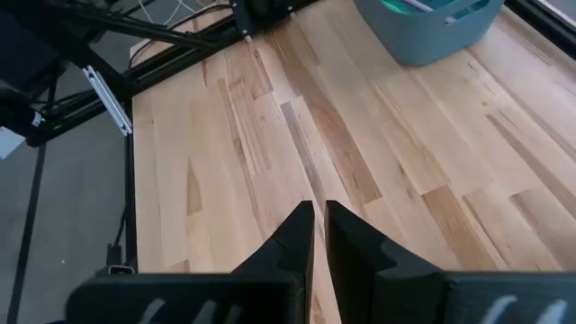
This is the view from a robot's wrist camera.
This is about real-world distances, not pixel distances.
The spot at (516,250) lies at a distance from the spot at (203,23) of about 76 cm.
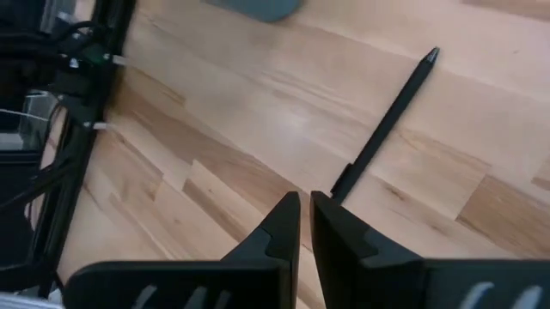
The spot at (156,174) lies at a distance from the spot at (456,57) of about 35 cm.
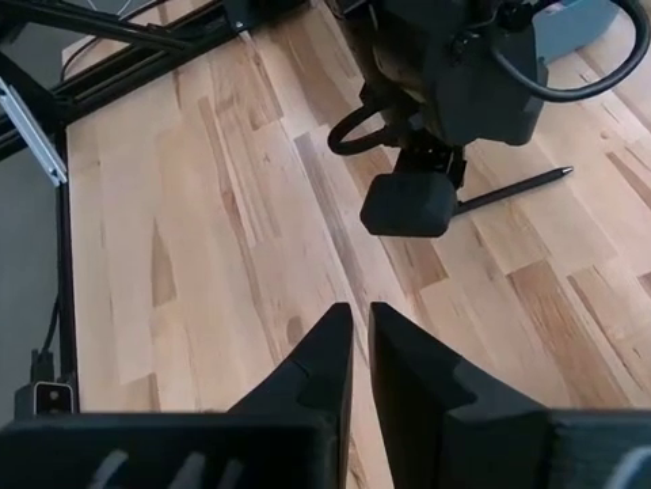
The spot at (214,216) lies at a distance from the spot at (385,382) of about 45 cm.
